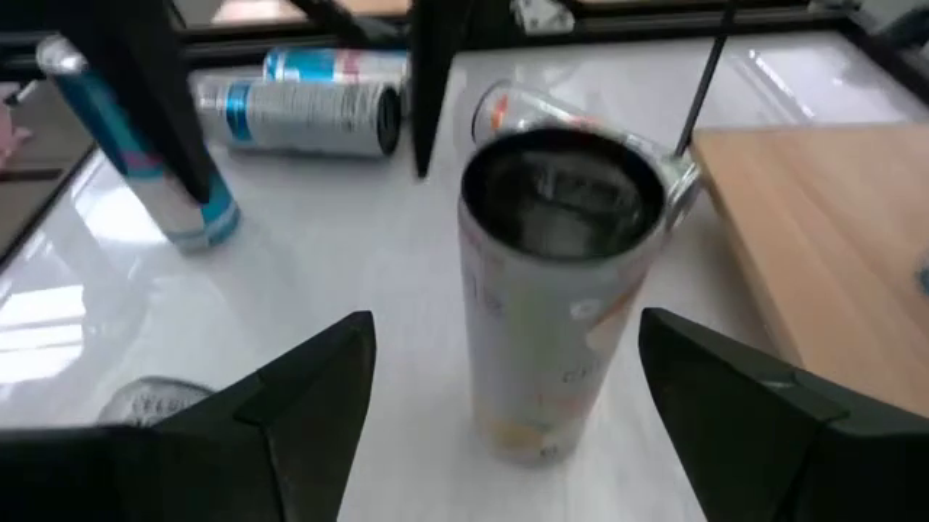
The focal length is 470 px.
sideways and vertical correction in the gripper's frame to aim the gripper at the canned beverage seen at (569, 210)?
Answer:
1.9cm right, 2.2cm up.
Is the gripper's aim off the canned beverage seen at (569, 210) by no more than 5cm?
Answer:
Yes.
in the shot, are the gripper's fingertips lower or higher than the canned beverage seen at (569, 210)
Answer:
Lower.
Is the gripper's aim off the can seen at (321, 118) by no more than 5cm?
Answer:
No.
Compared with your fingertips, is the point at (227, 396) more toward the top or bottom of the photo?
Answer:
Bottom.
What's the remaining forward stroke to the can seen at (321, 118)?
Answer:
Roughly 26.8cm.
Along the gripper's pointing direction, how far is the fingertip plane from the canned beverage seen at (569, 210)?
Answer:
Roughly 2.9cm.
